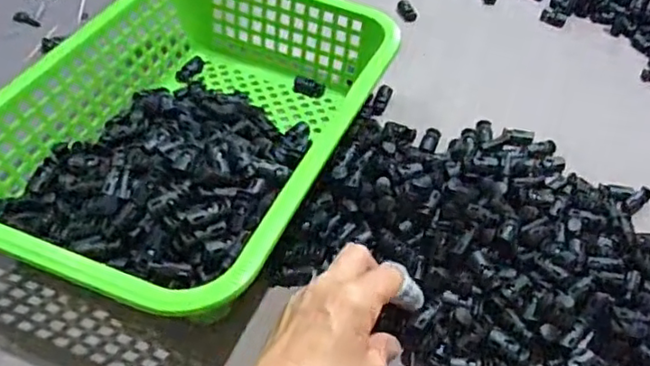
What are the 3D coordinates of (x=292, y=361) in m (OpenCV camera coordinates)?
(-0.016, 0.091, 0.318)

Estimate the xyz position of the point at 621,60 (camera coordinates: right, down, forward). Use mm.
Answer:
(297, -123, 576)

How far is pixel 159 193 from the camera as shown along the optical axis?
40.5 cm

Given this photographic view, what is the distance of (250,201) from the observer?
40.2cm

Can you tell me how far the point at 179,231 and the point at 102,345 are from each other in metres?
0.088

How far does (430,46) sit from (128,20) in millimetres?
274

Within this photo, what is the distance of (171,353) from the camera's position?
396 mm

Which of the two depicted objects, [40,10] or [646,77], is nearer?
[646,77]

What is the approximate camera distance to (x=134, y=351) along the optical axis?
39.8cm

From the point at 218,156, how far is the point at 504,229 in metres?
0.202

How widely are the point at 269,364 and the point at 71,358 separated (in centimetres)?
14.9

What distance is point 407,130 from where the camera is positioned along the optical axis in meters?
0.503

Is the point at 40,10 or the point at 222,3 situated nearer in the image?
the point at 222,3

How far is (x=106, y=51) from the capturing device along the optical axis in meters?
0.491

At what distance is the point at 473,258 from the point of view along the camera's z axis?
15.92 inches

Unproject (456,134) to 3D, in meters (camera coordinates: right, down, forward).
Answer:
(0.113, -0.042, 0.512)

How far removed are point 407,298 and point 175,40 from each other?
323 millimetres

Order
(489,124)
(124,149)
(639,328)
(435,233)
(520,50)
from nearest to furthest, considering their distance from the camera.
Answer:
(639,328), (435,233), (124,149), (489,124), (520,50)

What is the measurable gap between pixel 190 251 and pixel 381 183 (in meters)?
0.138

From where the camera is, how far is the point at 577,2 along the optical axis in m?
0.627

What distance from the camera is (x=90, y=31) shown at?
0.477m

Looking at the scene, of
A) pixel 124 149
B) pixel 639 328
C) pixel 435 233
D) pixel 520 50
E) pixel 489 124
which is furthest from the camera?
pixel 520 50

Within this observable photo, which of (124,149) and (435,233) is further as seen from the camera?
(124,149)
